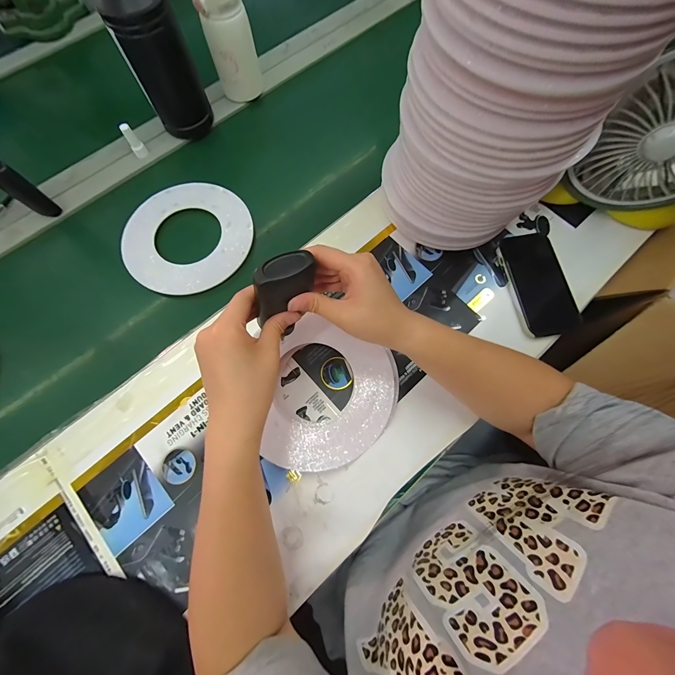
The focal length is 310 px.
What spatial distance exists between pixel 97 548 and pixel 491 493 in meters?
0.438

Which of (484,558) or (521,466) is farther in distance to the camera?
(521,466)

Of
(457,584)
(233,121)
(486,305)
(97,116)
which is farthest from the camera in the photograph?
(97,116)

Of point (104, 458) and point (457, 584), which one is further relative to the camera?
point (104, 458)

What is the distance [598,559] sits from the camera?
22.1 cm

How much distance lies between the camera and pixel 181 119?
0.515 m

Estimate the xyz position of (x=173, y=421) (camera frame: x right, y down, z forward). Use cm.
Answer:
(-20.7, 10.7, 39.2)

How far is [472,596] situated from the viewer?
0.814 feet

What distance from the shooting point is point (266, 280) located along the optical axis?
0.247m

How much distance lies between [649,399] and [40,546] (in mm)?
791

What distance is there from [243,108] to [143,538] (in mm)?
681

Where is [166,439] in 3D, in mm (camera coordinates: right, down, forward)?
(-212, 127, 385)

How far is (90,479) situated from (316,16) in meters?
1.514

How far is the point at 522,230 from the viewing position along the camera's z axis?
18.59 inches

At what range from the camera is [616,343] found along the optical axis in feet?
1.439

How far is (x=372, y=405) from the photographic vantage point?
37.1cm

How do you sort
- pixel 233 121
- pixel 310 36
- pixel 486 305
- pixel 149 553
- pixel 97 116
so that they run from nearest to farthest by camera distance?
pixel 149 553 < pixel 486 305 < pixel 233 121 < pixel 310 36 < pixel 97 116

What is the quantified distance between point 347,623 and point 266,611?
0.294 ft

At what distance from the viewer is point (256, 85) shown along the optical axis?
54.9 cm

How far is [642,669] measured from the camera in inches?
7.02

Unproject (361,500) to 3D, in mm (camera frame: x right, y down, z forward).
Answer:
(28, 194, 369)

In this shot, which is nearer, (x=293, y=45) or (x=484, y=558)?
(x=484, y=558)

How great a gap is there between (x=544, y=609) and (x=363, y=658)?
0.158 m
